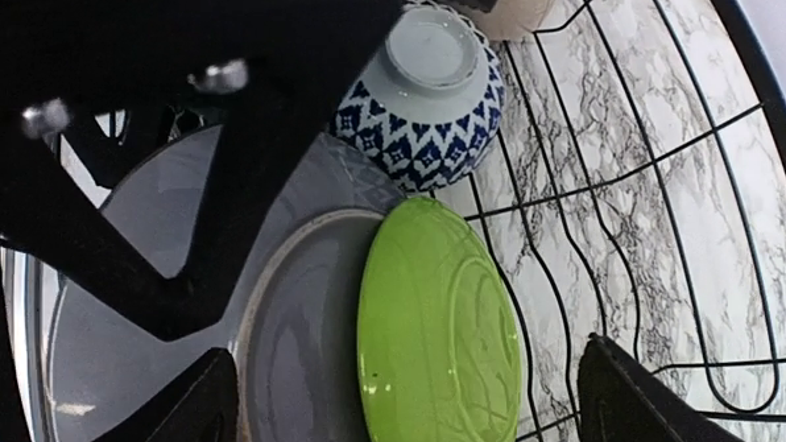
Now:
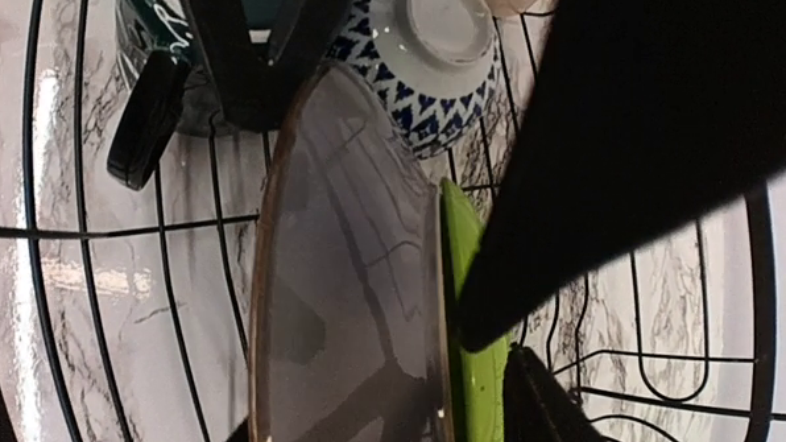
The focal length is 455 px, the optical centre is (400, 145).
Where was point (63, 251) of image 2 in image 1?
hidden
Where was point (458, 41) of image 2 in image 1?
[444, 67]
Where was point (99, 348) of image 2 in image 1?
hidden
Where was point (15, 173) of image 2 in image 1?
hidden
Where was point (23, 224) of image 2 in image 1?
hidden
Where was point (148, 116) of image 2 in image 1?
moved
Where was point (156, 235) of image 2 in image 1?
hidden
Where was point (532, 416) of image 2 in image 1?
on the gripper
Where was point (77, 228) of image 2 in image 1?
hidden
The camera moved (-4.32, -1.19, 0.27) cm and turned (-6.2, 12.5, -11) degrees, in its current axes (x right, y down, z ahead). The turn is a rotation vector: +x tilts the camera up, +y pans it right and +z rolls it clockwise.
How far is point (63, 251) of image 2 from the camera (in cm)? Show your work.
In image 1: hidden, so can't triangulate
Depth: about 17.1 cm
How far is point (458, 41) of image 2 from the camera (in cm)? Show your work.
In image 1: (444, 67)
Lens distortion: small
Without the rotation = (444, 67) rotated by (6.2, -12.5, 11) degrees = (364, 16)
Disparity in x = 364 - 458 = -94 px
Pixels from centre = 364 - 400 = -36 px
Depth = (focal length * move right - pixels from centre * move ahead) / disparity = (455 * (-4.32) - (-36) * 0.27) / (-94) = (-1965.6 - (-9.72)) / (-94) = -1955.88 / (-94) = 20.8 cm
